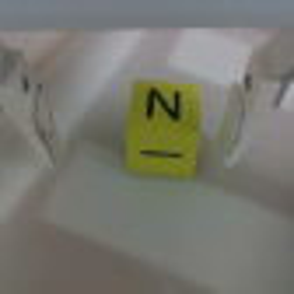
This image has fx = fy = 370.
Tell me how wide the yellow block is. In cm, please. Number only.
3.1
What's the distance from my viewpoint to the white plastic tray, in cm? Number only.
16.9
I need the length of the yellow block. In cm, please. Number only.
4.4
